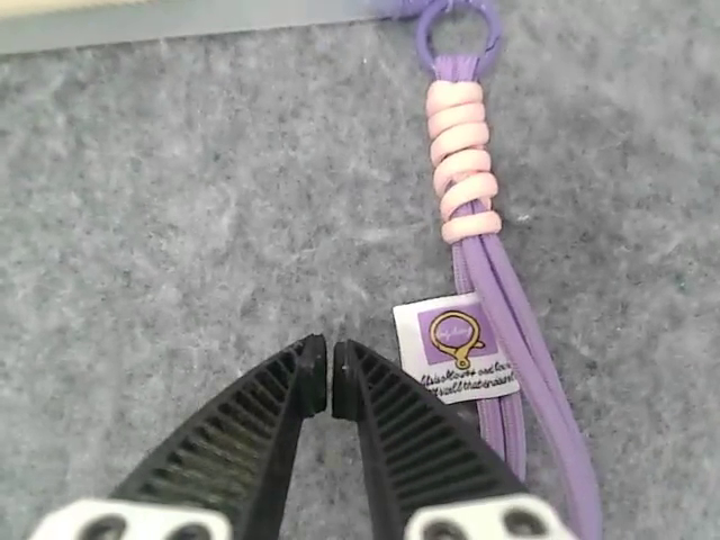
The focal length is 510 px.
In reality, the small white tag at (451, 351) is 26 mm wide.
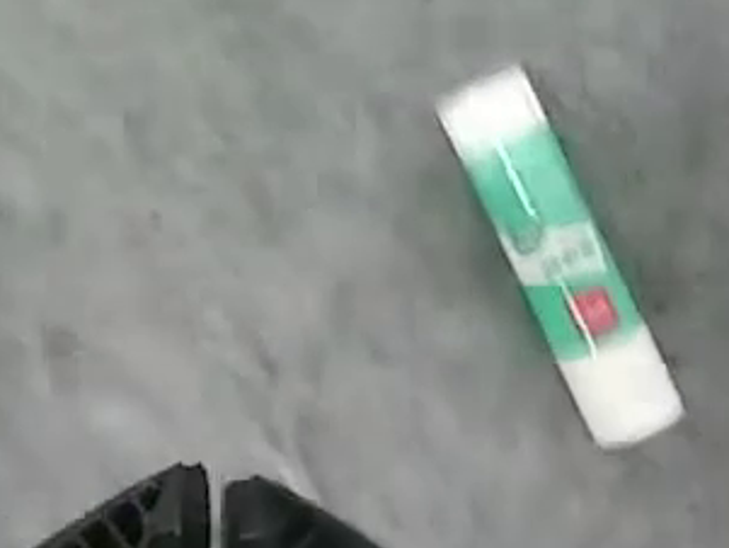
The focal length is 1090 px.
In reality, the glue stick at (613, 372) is 20 mm wide.
